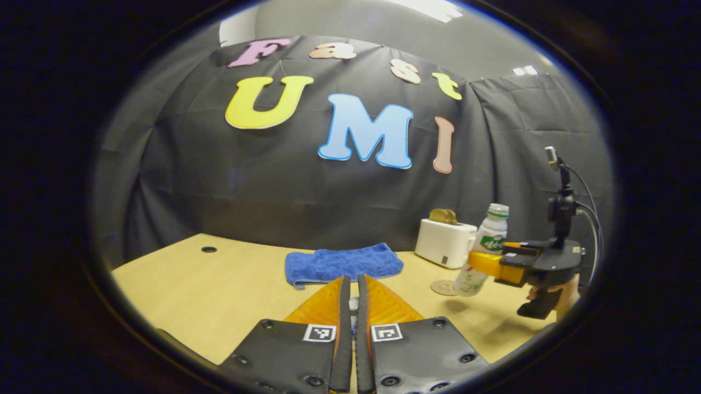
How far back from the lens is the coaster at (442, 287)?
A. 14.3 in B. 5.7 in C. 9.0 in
A.
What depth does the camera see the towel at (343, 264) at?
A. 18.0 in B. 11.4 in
A.
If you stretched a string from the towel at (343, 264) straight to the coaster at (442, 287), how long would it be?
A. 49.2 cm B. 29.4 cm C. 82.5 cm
B.
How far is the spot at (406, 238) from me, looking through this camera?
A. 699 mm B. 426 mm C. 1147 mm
A.
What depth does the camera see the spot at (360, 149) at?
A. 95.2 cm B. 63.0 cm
B.
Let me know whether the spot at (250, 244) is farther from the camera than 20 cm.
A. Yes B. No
A.
